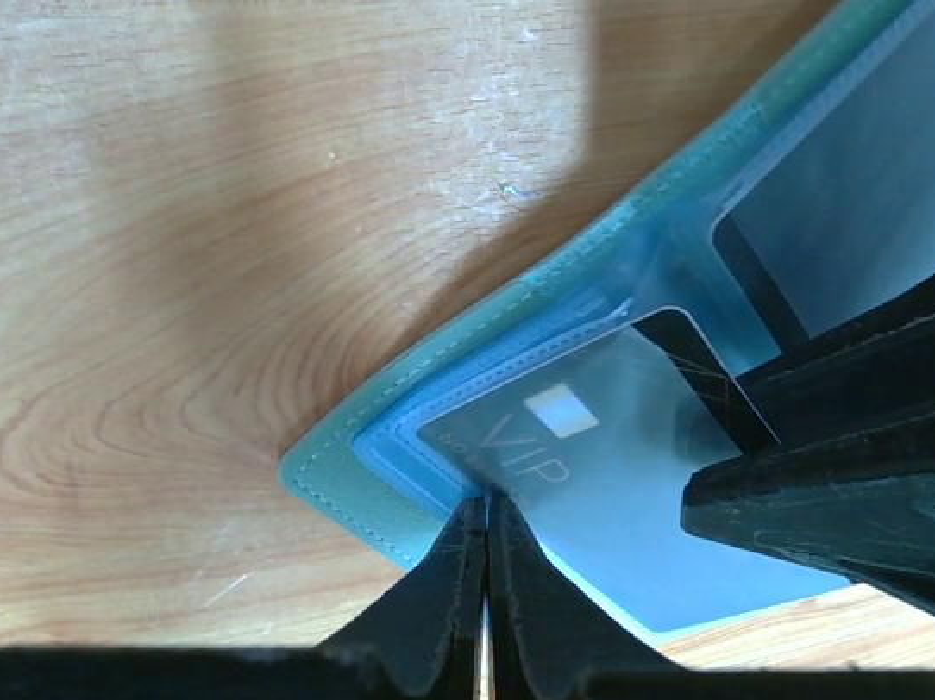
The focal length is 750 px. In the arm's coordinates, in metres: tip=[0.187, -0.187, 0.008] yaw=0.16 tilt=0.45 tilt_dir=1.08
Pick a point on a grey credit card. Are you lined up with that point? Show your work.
Grey credit card: at (592, 435)
Where the gripper would land: (477, 493)
Error right in the picture ≈ 0.018 m
Error up in the picture ≈ 0.018 m
Picture right, in the arm's axes = (cos(yaw), sin(yaw)) = (cos(0.16), sin(0.16)) = (0.987, 0.159)
Picture up, in the arm's axes = (-sin(yaw), cos(yaw)) = (-0.159, 0.987)
Move = error right × picture right + error up × picture up = 0.018 × (0.987, 0.159) + 0.018 × (-0.159, 0.987) = (0.015, 0.021) m
Goal = tip + move = (0.187, -0.187) + (0.015, 0.021) = (0.202, -0.166) m
Distance to move = √(0.015² + 0.021²) = 0.026 m
Lined up (within 0.02 m)? 0.026 ≥ 0.02, so no
